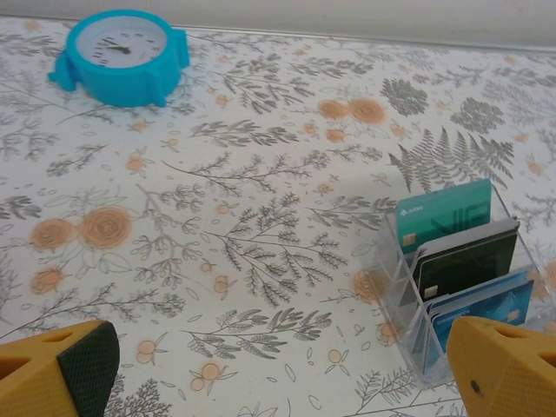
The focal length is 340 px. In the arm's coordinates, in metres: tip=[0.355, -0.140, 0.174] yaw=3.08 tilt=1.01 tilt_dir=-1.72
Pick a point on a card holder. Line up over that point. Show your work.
Card holder: pixel (391, 280)
Going straight down, the gripper lands at: (249, 388)
Error right in the picture ≈ 0.100 m
Error up in the picture ≈ 0.069 m
Picture right, in the arm's axes = (cos(yaw), sin(yaw)) = (cos(3.08), sin(3.08)) = (-0.998, 0.062)
Picture up, in the arm's axes = (-sin(yaw), cos(yaw)) = (-0.062, -0.998)
Move = error right * picture right + error up * picture up = 0.100 * (-0.998, 0.062) + 0.069 * (-0.062, -0.998) = (-0.104, -0.063) m
Goal = tip + move = (0.355, -0.140) + (-0.104, -0.063) = (0.251, -0.203) m
Length of the move = sqrt((-0.104)^2 + (-0.063)^2) = 0.122 m
Lined up before the move (within 0.02 m)? 0.122 >= 0.02, so no
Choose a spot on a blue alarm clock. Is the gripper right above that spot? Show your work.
Blue alarm clock: pixel (126, 56)
Going straight down, the gripper lands at: (249, 388)
Error right in the picture ≈ -0.138 m
Error up in the picture ≈ 0.297 m
Picture right, in the arm's axes = (cos(yaw), sin(yaw)) = (cos(3.08), sin(3.08)) = (-0.998, 0.062)
Picture up, in the arm's axes = (-sin(yaw), cos(yaw)) = (-0.062, -0.998)
Move = error right * picture right + error up * picture up = -0.138 * (-0.998, 0.062) + 0.297 * (-0.062, -0.998) = (0.119, -0.305) m
Goal = tip + move = (0.355, -0.140) + (0.119, -0.305) = (0.474, -0.445) m
Length of the move = sqrt(0.119^2 + (-0.305)^2) = 0.327 m
Lined up (within 0.02 m)? 0.327 >= 0.02, so no
